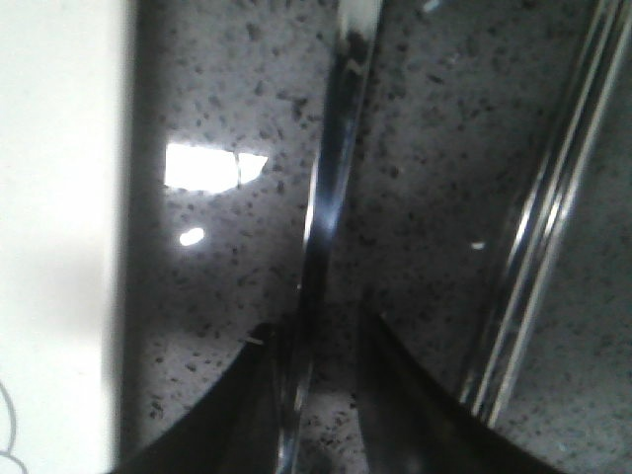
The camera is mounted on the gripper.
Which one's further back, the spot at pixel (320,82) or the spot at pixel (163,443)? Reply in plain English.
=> Between the spot at pixel (320,82) and the spot at pixel (163,443), the more distant from the lens is the spot at pixel (320,82).
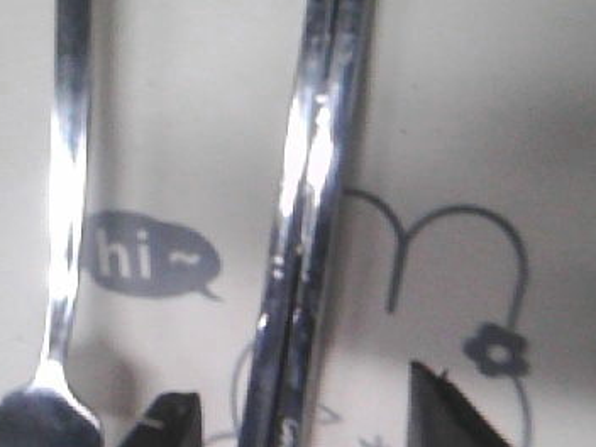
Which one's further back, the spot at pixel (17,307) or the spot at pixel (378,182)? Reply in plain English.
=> Between the spot at pixel (17,307) and the spot at pixel (378,182), the more distant from the lens is the spot at pixel (17,307).
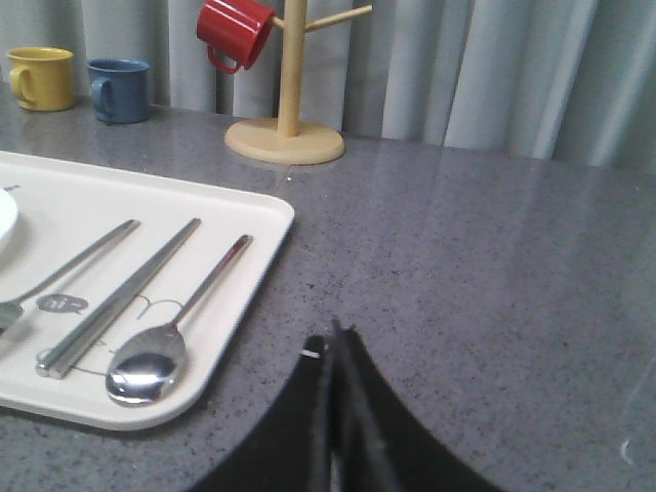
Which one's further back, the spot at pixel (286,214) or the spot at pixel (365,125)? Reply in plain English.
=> Between the spot at pixel (286,214) and the spot at pixel (365,125), the more distant from the lens is the spot at pixel (365,125).
